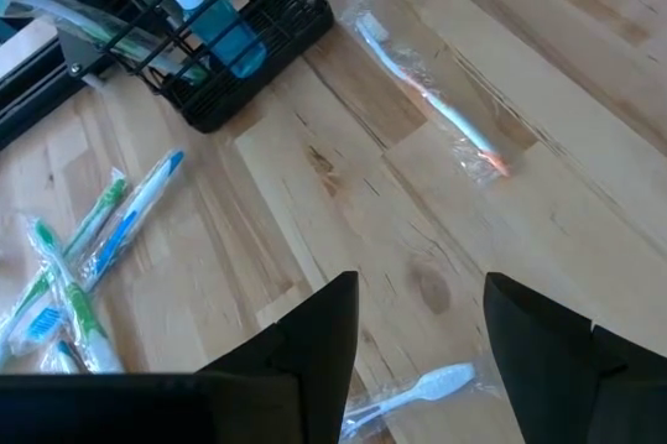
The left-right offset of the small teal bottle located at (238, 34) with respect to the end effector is 13.0 centimetres left.
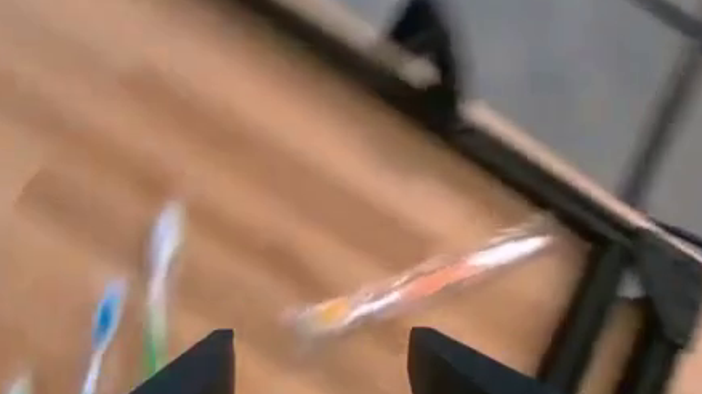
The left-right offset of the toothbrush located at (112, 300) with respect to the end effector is 10.8 centimetres left.
